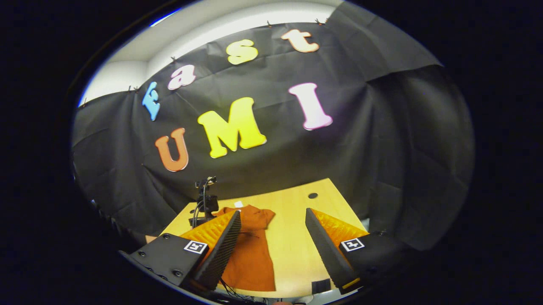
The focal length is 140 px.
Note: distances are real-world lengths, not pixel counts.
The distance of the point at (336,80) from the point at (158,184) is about 161.8 centimetres.
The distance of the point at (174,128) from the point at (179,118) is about 9.1 centimetres.
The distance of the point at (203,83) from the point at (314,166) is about 95.2 centimetres.
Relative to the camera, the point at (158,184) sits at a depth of 84.6 centimetres.
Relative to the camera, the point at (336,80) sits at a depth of 66.6 centimetres.
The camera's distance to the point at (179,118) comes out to 73.7 centimetres.
